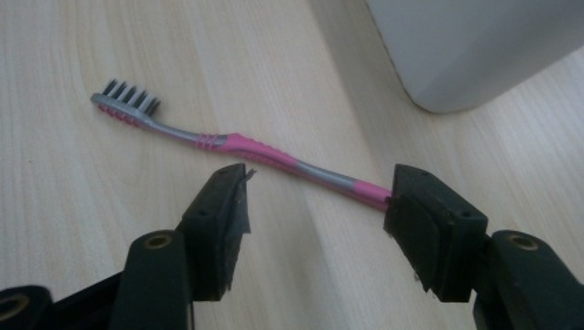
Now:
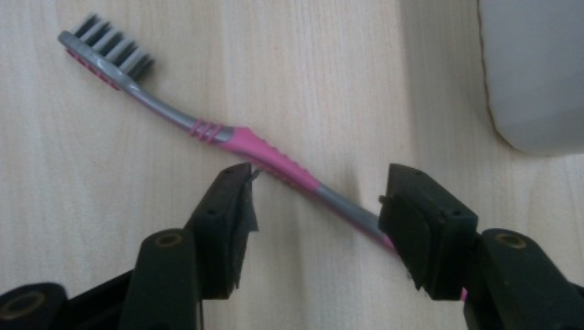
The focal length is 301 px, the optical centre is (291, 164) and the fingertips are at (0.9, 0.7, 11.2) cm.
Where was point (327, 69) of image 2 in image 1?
[283, 86]
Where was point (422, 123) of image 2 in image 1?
[361, 109]
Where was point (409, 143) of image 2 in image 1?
[356, 124]
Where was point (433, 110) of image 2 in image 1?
[366, 99]
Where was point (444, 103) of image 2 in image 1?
[373, 93]
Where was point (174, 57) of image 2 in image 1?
[173, 98]
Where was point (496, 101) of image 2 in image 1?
[406, 81]
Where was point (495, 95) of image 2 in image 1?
[404, 78]
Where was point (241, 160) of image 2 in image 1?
[236, 159]
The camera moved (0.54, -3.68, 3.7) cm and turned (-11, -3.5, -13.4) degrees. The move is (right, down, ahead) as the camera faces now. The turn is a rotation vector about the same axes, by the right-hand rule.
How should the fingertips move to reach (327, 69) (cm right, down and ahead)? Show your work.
Match in image 1: (283, 86)
Lens distortion: small
Without the rotation = (283, 86) rotated by (11, 3.5, 13.4) degrees = (328, 23)
Shift in y = 23 - 69 = -46 px
Pixels from centre = 23 - 164 = -141 px
Depth = (focal length * move down - pixels from centre * move ahead) / shift = (301 * (-3.68) - (-141) * 3.7) / (-46) = (-1107.68 - (-521.7)) / (-46) = -585.98 / (-46) = 12.7 cm
Right of the camera = (x - centre x) * depth / focal length = (327 - 291) * 12.7 / 301 = 1.5 cm
Down from the camera = (y - centre y) * depth / focal length = (69 - 164) * 12.7 / 301 = -4.0 cm
From the fingertips = (right, down, depth) - fingertips = (1.5, -4.0, 12.7) - (0.9, 0.7, 11.2) = (0.6, -4.7, 1.5) cm
If I closed now, would that point be between the fingertips? no
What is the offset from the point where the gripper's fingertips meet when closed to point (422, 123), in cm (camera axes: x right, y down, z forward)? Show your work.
Match in image 1: (361, 109)
Lens distortion: small
Without the rotation = (361, 109) rotated by (11, 3.5, 13.4) degrees = (403, 67)
Shift in y = 67 - 123 = -56 px
Pixels from centre = 67 - 164 = -97 px
Depth = (focal length * move down - pixels from centre * move ahead) / shift = (301 * (-3.68) - (-97) * 3.7) / (-56) = (-1107.68 - (-358.9)) / (-56) = -748.78 / (-56) = 13.4 cm
Right of the camera = (x - centre x) * depth / focal length = (422 - 291) * 13.4 / 301 = 5.8 cm
Down from the camera = (y - centre y) * depth / focal length = (123 - 164) * 13.4 / 301 = -1.8 cm
From the fingertips = (right, down, depth) - fingertips = (5.8, -1.8, 13.4) - (0.9, 0.7, 11.2) = (4.9, -2.5, 2.2) cm
If I closed now, would that point be between the fingertips? no
